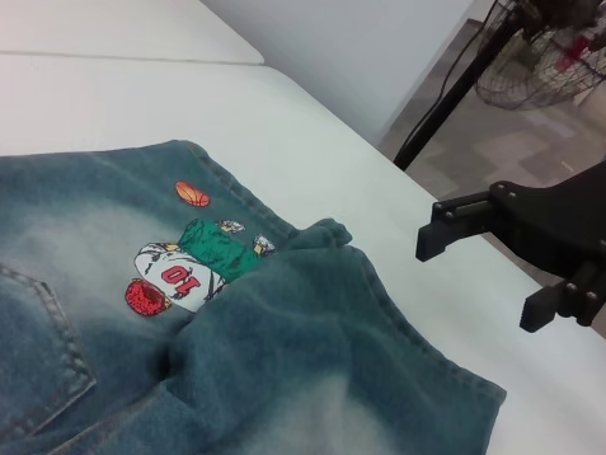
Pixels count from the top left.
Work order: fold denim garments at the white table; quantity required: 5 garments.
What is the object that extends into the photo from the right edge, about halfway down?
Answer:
A black robotic gripper
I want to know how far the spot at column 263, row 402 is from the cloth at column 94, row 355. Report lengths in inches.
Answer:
about 3.4 inches
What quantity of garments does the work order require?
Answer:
The work order requires 5 garments.
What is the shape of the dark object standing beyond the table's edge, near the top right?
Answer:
It is long, thin and straight, like a pole.
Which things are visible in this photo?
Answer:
A denim garment with a colourful printed design, a white table, a black gripper, a dark pole, a wire fan-like object and a grey floor are visible.
